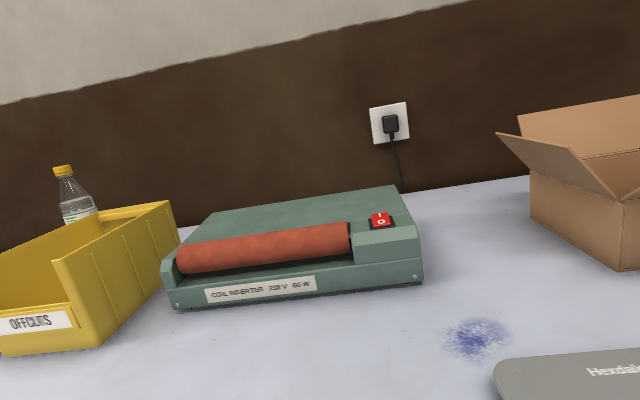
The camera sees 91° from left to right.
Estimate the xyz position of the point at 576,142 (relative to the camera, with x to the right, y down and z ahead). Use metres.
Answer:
(0.395, -0.089, 0.490)

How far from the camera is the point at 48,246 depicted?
496mm

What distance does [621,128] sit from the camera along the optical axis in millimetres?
483

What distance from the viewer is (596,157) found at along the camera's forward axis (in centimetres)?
48.3

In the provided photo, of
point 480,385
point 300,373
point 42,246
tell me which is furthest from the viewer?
point 42,246

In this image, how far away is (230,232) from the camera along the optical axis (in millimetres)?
483

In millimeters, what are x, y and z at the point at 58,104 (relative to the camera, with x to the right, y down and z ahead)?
(-654, -239, 795)

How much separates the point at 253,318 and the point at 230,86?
561 millimetres

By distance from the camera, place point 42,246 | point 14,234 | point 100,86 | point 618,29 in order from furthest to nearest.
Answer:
1. point 14,234
2. point 100,86
3. point 618,29
4. point 42,246

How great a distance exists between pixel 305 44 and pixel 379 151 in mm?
296

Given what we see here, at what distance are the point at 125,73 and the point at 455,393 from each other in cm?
89.2

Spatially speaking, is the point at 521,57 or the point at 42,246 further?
the point at 521,57

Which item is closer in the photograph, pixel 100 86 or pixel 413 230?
pixel 413 230

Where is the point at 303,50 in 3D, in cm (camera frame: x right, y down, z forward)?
(-3.7, -33.7, 71.5)

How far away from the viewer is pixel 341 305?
0.389m

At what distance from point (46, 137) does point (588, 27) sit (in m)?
1.292

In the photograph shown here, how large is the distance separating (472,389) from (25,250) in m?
0.593

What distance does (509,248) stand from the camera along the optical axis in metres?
0.443

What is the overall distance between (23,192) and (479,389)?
1143mm

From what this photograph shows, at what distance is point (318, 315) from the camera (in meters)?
0.378

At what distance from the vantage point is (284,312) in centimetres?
39.6

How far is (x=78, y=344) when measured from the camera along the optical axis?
396 millimetres

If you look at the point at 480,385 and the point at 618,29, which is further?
the point at 618,29
